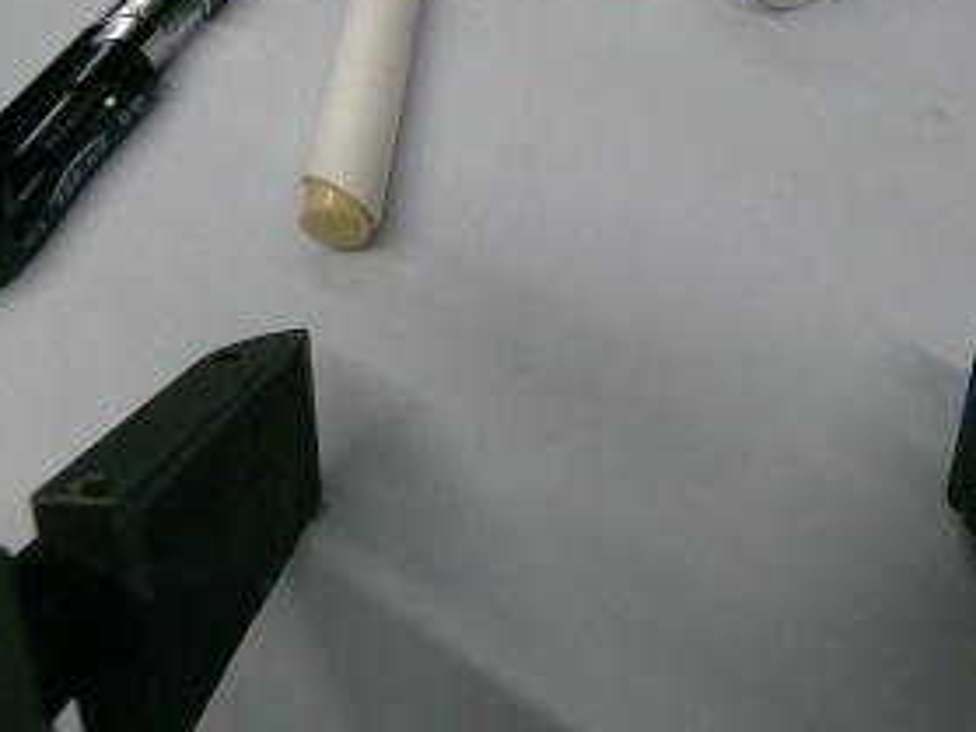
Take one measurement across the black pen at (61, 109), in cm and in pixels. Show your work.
Real size ≈ 1.5 cm
Edge pixels: (34, 82), (106, 153)
Size in the image = √((106 − 34)² + (153 − 82)²) = 101 px
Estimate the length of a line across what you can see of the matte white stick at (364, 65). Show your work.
Real size ≈ 1.1 cm
Edge pixels: (334, 60), (406, 74)
Size in the image = √((406 − 334)² + (74 − 60)²) = 73 px
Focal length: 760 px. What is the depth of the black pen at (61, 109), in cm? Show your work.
Distance from the camera = focal length × real size ÷ size in the image = 760 × 1.5 ÷ 101 = 11.3 cm
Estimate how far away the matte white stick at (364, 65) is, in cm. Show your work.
Distance from the camera = focal length × real size ÷ size in the image = 760 × 1.1 ÷ 73 = 11.5 cm
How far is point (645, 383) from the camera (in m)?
0.107
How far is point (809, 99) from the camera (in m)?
0.133
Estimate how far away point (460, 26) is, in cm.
14.2
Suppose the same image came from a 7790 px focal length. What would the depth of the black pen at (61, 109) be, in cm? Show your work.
Distance from the camera = focal length × real size ÷ size in the image = 7790 × 1.5 ÷ 101 = 115.7 cm
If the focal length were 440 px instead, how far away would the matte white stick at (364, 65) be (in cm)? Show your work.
Distance from the camera = focal length × real size ÷ size in the image = 440 × 1.1 ÷ 73 = 6.6 cm
